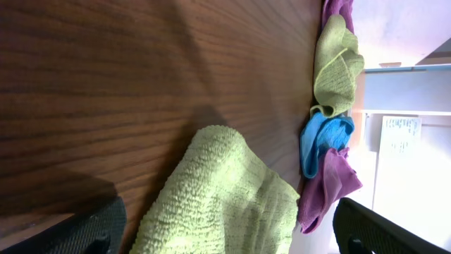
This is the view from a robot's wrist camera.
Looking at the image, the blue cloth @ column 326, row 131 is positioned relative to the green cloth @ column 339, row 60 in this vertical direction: down.
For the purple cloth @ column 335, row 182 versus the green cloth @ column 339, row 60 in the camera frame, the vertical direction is down.
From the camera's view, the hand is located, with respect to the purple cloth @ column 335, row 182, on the left.
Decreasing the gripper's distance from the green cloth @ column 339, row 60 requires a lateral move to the right.
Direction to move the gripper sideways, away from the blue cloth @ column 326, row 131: left.
